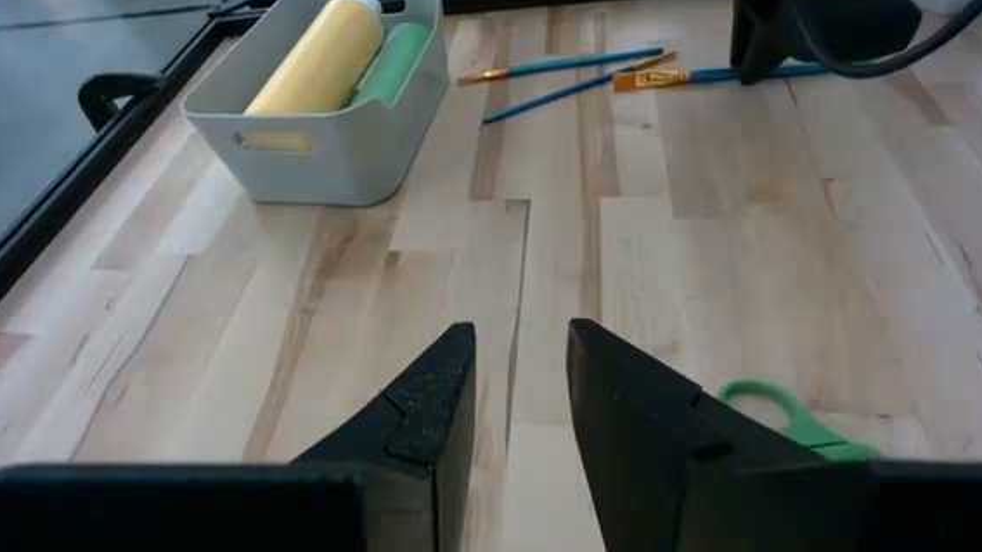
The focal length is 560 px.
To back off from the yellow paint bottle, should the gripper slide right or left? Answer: right
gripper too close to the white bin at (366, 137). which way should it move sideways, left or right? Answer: right
